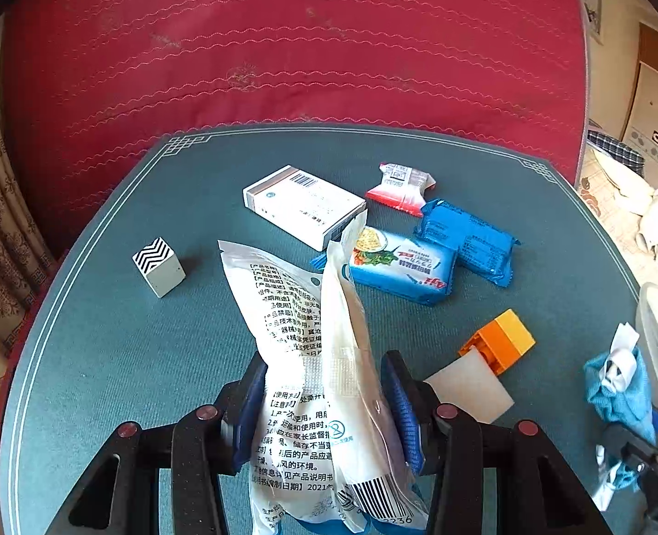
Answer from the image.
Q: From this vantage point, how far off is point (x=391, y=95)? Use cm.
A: 49.4 centimetres
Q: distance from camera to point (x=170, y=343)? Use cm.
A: 17.6 centimetres
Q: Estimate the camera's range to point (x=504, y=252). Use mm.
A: 212 millimetres
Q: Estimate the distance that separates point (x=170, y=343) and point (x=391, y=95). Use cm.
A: 57.0 centimetres
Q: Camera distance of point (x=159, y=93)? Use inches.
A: 16.7 inches
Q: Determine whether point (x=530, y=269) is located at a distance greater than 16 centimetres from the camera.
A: Yep
